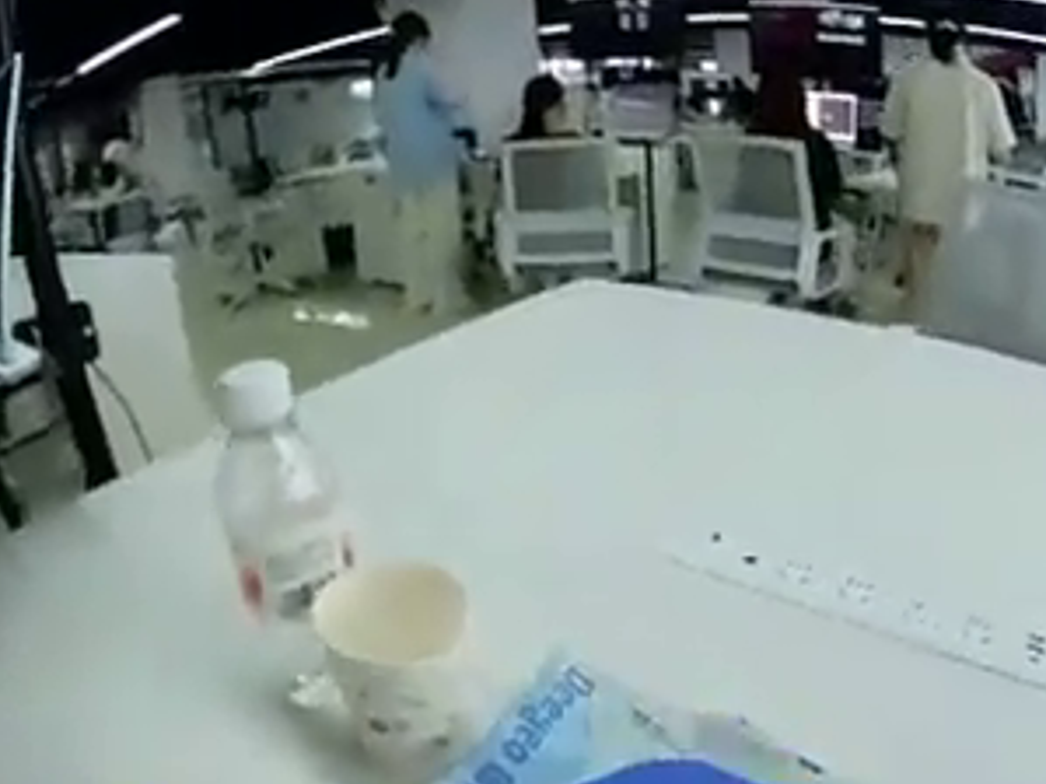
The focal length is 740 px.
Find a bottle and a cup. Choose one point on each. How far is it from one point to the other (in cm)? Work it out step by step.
Bottle: at (271, 488), depth ≈ 31.6 cm
Cup: at (390, 621), depth ≈ 32.2 cm
Offset in the image plane ≈ 7.8 cm
Depth offset = 32.2 - 31.6 = 0.6 cm
Total distance = √(offset in the image plane² + depth offset²) = √(7.8² + 0.6²) = 7.8 cm
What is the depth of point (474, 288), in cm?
387.4
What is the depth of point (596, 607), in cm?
41.9
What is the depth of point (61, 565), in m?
0.525
